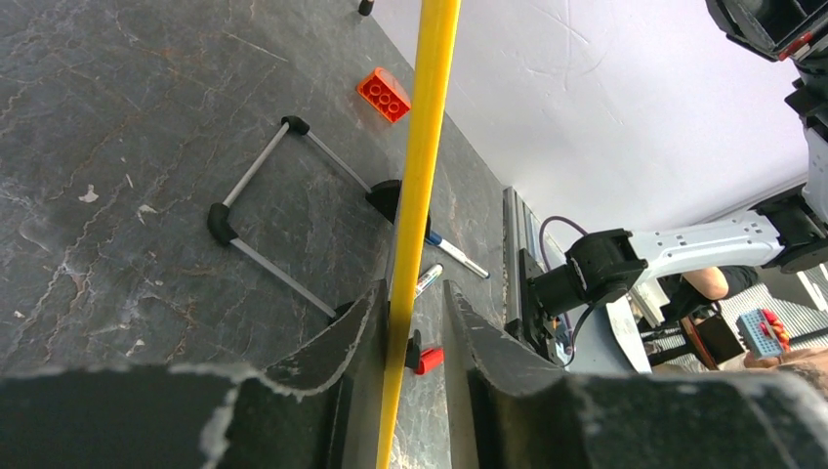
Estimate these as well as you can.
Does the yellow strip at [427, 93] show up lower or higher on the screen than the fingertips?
higher
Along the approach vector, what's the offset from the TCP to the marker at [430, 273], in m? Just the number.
0.150
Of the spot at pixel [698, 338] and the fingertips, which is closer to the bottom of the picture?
the spot at pixel [698, 338]
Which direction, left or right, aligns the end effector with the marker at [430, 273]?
right
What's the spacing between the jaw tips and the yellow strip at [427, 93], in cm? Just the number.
7.7
